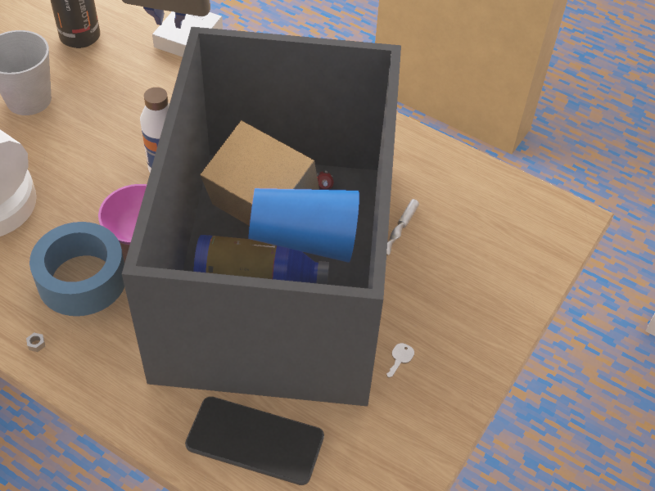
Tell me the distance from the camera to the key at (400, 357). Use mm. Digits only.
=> 1149
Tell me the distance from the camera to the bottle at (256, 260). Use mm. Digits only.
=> 1149
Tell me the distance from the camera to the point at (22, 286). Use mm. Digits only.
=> 1196
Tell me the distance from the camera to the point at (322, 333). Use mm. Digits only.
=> 995
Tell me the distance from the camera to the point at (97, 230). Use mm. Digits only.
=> 1194
